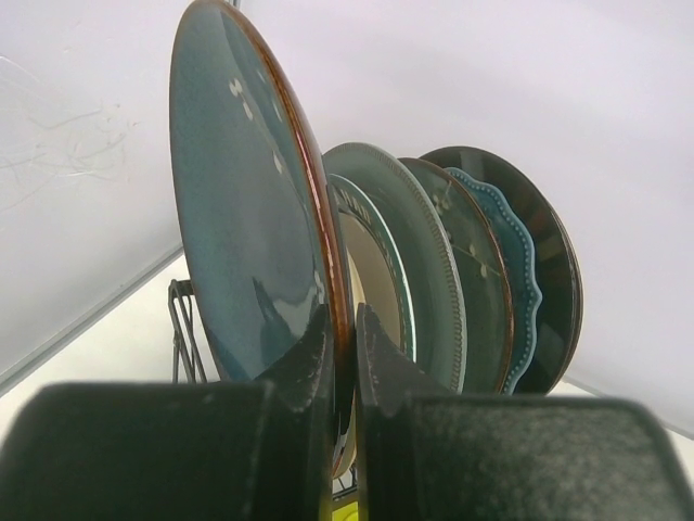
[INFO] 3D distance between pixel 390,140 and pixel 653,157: 36.1 cm
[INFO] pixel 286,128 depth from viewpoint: 13.2 cm
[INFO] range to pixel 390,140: 66.9 cm
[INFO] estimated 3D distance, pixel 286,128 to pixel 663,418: 91.5 cm
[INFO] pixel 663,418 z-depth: 75.7 cm
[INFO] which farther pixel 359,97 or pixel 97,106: pixel 359,97
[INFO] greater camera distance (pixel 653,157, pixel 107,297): pixel 107,297
